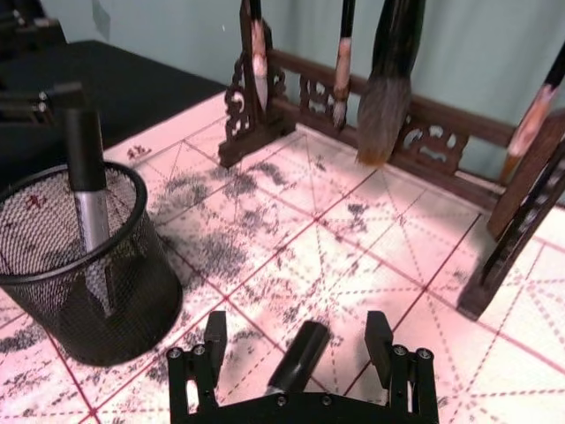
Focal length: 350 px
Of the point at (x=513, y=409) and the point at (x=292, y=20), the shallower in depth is the point at (x=513, y=409).
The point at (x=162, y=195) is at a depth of 33.2 cm.
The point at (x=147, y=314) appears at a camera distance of 20.8 cm.
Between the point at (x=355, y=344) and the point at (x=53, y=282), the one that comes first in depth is the point at (x=53, y=282).
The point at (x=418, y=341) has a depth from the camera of 21.7 cm.
